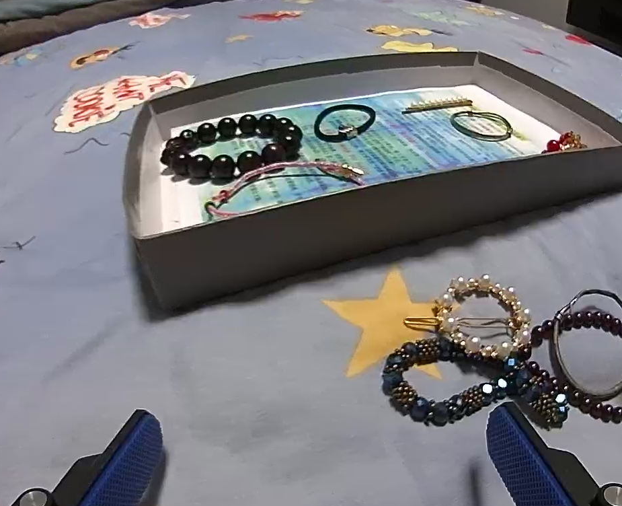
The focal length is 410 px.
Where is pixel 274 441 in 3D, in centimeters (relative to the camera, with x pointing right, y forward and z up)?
(-1.2, 11.8, -5.8)

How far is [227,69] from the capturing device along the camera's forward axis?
417 mm

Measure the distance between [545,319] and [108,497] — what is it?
0.539 ft

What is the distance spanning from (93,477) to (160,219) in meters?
0.151

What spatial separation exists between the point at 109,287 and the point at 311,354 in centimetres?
9.4

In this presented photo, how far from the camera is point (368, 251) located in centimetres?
17.4

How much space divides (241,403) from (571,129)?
290 mm

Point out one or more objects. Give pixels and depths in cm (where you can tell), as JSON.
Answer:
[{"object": "thin green ring", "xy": [483, 126]}, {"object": "blue cartoon-print sheet", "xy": [258, 492], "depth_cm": 10.6}, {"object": "purple bead bracelet", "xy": [618, 413]}, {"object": "black hair tie", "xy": [345, 122]}, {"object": "gold bar clip", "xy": [440, 103], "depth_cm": 30.6}, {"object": "pearl ring clip", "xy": [480, 284]}]

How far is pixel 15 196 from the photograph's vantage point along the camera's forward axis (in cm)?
24.1

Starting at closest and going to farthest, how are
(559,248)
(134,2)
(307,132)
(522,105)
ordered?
1. (559,248)
2. (307,132)
3. (522,105)
4. (134,2)

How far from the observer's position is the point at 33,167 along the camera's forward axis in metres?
0.269

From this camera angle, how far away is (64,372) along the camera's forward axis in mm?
129

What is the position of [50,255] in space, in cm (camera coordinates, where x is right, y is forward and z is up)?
(-13.6, 18.6, 0.2)

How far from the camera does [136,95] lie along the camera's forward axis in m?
0.371

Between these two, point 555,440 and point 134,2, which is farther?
point 134,2

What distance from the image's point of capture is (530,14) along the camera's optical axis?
1.656 m

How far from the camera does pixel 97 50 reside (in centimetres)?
61.2

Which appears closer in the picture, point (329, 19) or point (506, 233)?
point (506, 233)
